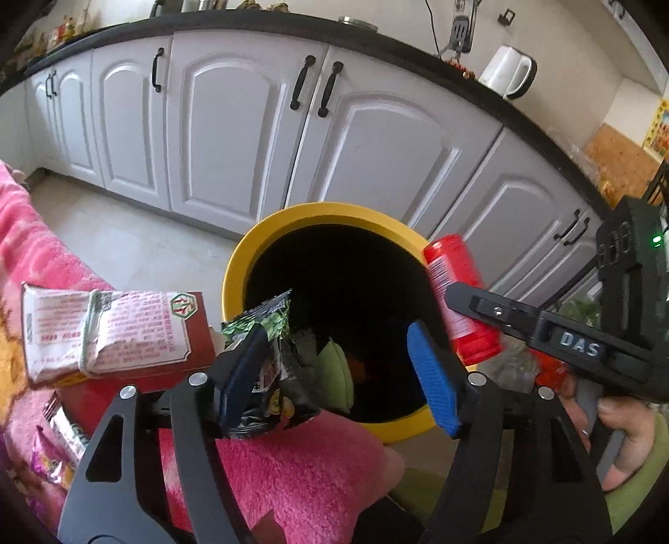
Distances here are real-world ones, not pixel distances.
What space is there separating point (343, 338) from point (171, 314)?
347 mm

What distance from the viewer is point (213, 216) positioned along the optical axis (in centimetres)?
74.0

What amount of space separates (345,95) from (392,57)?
12.8cm

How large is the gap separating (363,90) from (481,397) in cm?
53.0

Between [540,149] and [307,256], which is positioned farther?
[540,149]

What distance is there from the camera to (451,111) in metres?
0.414

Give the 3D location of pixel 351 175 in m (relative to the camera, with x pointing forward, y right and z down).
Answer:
(0.574, 0.039, -0.212)

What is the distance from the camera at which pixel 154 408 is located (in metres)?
0.061

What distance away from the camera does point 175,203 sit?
71.9 centimetres

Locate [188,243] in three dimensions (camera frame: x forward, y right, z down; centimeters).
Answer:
(81.5, -52.2, -8.0)

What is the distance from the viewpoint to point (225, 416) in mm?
63

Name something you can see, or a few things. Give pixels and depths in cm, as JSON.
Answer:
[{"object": "pink blanket", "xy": [292, 469], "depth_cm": 9.5}, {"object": "yellow-rimmed trash bin", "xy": [251, 251], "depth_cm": 23.9}, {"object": "dark green snack wrapper", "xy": [271, 356], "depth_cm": 10.6}]

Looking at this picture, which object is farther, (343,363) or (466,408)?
(343,363)

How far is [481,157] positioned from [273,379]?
586 mm

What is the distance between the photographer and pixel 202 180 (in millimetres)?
641

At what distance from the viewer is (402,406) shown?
0.225 m

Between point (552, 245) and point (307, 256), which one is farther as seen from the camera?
point (552, 245)

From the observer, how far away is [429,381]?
0.267 ft
